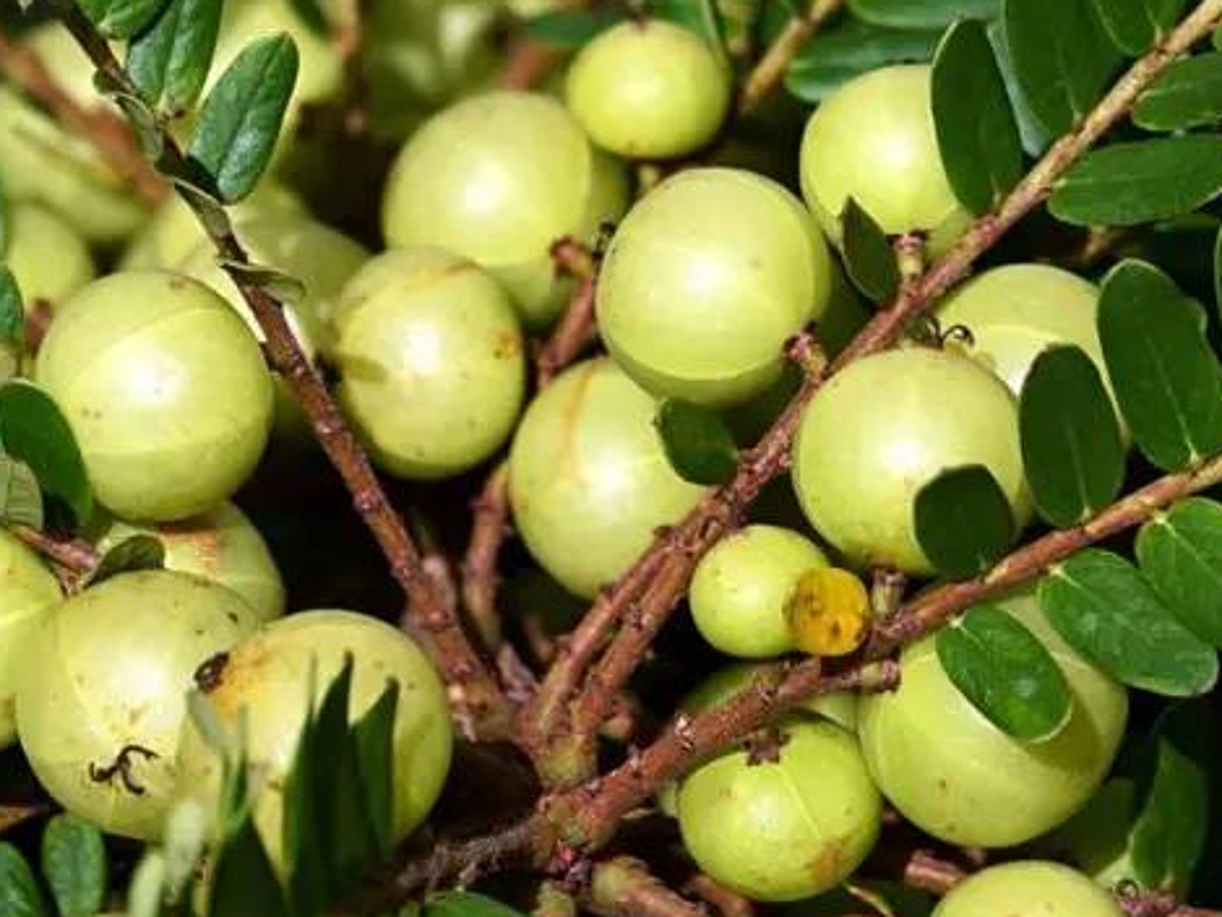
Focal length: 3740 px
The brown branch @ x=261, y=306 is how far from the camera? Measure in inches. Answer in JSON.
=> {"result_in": 12.3}
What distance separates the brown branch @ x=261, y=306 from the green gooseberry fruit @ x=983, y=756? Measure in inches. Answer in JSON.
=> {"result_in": 2.8}
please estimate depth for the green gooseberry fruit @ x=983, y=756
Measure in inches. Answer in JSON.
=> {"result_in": 12.1}
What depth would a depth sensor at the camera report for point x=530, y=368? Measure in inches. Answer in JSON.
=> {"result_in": 13.7}
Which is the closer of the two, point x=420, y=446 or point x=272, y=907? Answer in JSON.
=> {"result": "point x=272, y=907"}
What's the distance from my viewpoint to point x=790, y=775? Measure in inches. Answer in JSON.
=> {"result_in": 12.3}
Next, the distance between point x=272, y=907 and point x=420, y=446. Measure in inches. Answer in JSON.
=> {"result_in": 3.1}
